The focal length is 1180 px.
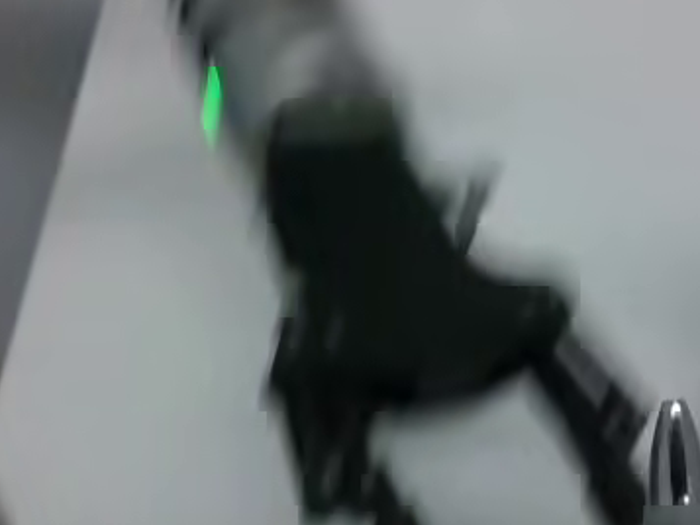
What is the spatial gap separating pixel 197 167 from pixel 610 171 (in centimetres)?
19.8

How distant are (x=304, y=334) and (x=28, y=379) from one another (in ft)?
0.682

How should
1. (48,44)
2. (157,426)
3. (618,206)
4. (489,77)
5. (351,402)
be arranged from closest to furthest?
1. (351,402)
2. (157,426)
3. (618,206)
4. (489,77)
5. (48,44)

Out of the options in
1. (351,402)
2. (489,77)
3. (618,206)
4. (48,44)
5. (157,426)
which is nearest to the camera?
(351,402)

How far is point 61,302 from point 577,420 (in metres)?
0.272

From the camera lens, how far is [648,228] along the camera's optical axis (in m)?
0.532

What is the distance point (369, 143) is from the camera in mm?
367

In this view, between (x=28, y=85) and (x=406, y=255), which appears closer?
(x=406, y=255)

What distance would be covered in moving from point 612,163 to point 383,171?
24.0 centimetres

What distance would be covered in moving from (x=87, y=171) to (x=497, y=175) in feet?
0.641

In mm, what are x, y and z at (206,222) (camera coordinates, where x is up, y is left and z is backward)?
(18, 65, -548)

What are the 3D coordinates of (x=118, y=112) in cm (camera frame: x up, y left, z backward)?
(7.5, 11.6, -61.2)

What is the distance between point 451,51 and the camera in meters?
0.641

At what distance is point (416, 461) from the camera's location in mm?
442

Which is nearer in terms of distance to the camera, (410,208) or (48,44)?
(410,208)

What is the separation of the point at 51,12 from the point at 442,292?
1.837 feet

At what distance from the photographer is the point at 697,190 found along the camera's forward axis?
55.0 cm

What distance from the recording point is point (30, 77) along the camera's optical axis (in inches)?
32.97

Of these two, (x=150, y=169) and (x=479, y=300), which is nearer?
(x=479, y=300)

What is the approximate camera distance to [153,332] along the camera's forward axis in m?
0.498

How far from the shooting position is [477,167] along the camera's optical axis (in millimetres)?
569

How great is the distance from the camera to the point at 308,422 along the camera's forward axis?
305 mm

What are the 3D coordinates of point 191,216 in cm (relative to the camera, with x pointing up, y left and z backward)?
(2.1, 7.3, -55.2)
